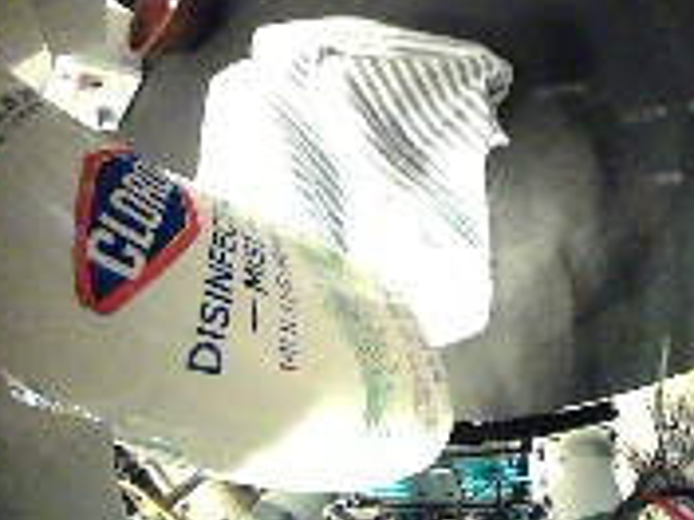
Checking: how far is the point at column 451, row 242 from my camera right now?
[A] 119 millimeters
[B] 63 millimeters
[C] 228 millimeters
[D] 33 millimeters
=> C
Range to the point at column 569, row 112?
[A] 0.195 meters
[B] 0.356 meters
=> A
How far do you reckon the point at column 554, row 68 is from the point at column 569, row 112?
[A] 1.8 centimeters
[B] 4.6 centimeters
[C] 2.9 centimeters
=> B
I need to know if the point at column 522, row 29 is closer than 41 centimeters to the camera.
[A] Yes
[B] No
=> A
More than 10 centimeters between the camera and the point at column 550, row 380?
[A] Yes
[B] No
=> A
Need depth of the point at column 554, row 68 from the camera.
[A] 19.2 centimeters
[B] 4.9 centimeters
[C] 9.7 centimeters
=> A
